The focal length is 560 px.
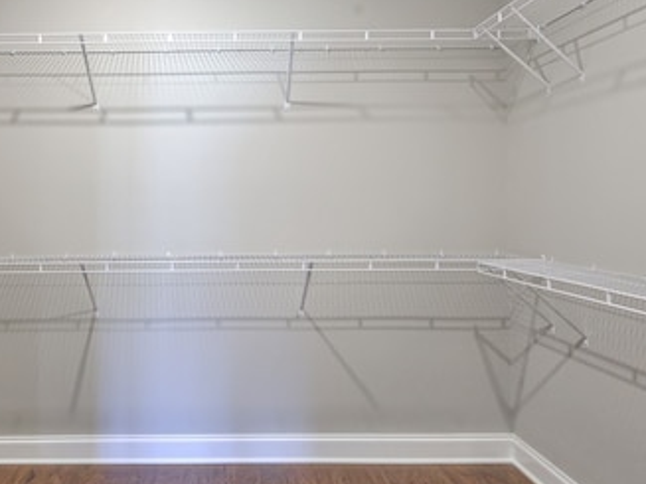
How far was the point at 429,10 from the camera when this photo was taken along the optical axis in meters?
2.49

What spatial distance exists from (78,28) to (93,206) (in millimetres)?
784

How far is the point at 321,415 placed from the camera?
100 inches

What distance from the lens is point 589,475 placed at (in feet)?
7.34

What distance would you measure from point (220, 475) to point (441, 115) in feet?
5.85

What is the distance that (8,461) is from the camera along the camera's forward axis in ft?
7.46

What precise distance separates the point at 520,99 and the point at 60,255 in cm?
206

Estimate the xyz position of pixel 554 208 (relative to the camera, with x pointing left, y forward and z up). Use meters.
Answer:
(-0.83, 2.32, 0.14)

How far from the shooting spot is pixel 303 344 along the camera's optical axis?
251cm

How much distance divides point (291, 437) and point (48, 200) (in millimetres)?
1469

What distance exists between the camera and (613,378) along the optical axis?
2.09 m

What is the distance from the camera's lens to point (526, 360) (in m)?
2.55

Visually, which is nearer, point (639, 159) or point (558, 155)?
point (639, 159)

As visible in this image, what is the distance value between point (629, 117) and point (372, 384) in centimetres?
141

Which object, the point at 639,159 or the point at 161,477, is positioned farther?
the point at 161,477

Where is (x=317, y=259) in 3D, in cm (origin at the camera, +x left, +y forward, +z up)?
(4, 240, -7)

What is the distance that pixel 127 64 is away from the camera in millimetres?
2230

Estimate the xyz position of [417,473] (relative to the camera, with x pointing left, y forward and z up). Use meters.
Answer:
(-0.35, 2.54, -0.94)

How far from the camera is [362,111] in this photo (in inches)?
97.2

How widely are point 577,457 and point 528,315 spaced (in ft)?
1.71
